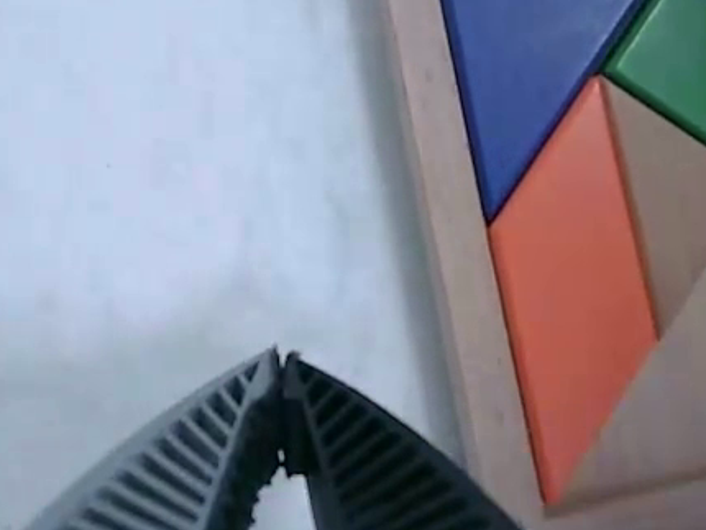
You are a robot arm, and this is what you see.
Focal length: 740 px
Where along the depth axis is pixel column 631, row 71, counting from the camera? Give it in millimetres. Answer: 137 mm
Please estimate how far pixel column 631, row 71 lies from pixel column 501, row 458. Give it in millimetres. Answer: 74 mm
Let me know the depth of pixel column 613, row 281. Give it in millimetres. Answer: 135 mm
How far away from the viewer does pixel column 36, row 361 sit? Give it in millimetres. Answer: 132 mm
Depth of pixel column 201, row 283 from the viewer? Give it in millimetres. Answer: 135 mm
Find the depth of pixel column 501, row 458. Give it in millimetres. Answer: 130 mm
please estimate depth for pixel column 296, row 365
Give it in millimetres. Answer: 120 mm
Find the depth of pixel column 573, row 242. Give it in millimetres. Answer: 135 mm
